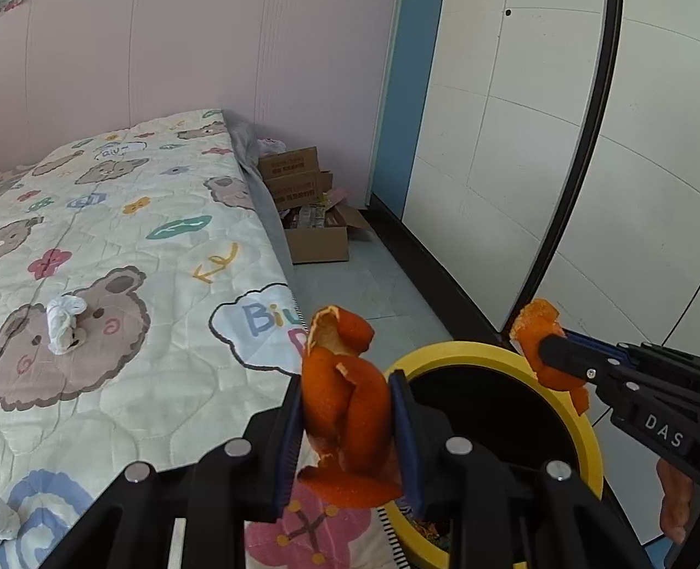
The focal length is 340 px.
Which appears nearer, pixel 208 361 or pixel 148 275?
pixel 208 361

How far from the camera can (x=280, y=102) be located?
138.7 centimetres

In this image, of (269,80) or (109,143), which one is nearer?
(109,143)

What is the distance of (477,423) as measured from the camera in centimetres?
39.4

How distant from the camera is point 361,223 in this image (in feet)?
5.507

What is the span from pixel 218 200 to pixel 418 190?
95.2cm

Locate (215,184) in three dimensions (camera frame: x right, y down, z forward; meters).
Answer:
(-0.272, -0.206, 0.625)

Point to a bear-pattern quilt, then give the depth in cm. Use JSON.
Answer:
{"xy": [126, 257], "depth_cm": 39.3}

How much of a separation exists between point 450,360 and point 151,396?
311 millimetres

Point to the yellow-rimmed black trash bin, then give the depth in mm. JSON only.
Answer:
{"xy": [455, 355], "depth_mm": 369}

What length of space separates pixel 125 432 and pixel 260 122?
4.984 ft

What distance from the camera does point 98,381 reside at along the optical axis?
0.765 ft

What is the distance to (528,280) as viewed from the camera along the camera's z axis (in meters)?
0.824

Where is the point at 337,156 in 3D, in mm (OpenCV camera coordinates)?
(-64, -657, 1638)

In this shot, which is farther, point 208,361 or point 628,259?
point 628,259

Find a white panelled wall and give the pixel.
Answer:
(620,147)

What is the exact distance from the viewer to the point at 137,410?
0.718 ft

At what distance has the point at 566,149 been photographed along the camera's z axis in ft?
2.104

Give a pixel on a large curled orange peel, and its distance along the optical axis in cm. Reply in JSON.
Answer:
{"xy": [343, 399], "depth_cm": 10.0}

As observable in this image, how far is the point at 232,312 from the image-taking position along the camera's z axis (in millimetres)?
330

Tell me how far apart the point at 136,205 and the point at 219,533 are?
0.656 meters
